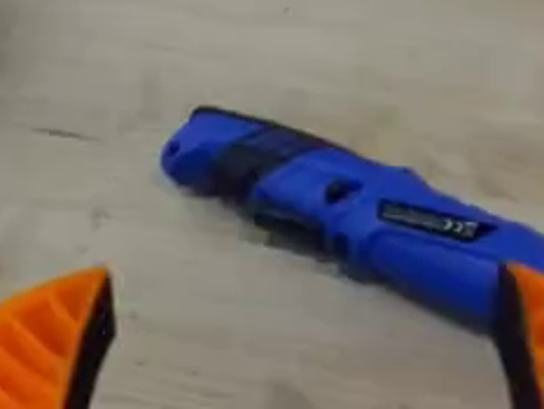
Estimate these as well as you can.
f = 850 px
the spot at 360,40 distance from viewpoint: 37.4 cm
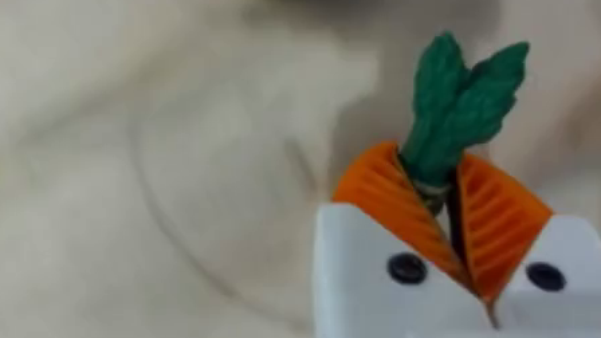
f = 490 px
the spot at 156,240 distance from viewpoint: 38.1 cm
